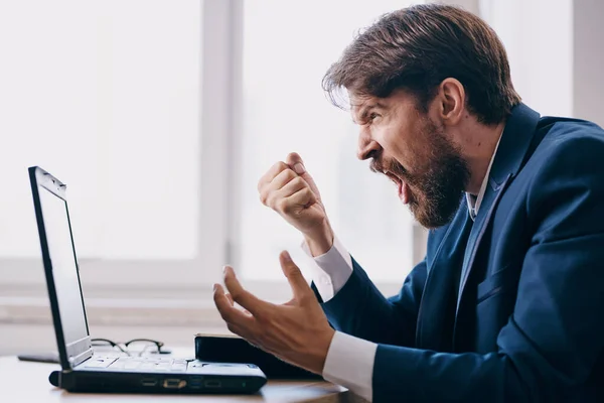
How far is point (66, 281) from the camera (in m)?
0.850
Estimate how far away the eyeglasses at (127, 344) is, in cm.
151.2
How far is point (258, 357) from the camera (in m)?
1.091
